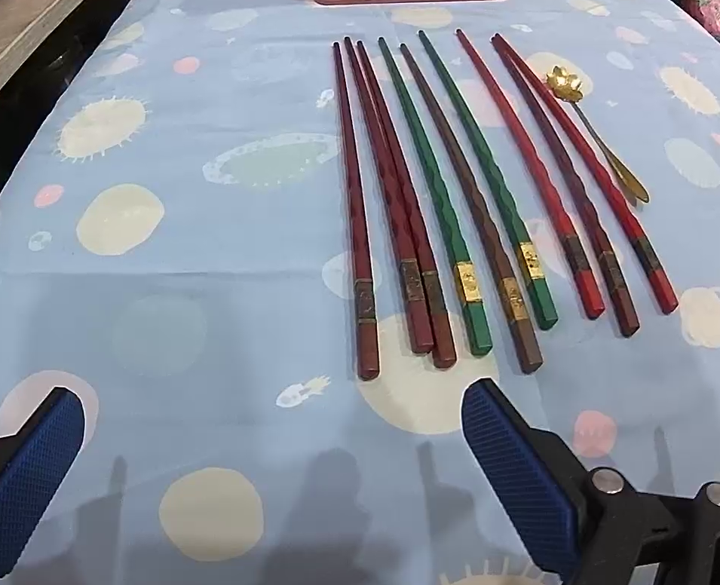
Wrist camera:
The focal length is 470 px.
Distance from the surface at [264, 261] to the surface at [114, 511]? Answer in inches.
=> 4.7 inches
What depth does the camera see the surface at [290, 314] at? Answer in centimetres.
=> 18.3 centimetres
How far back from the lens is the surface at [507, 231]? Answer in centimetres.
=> 20.8 centimetres
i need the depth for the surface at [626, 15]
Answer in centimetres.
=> 36.3 centimetres
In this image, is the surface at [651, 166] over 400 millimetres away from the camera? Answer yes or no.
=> no
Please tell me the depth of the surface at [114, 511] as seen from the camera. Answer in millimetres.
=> 134 millimetres
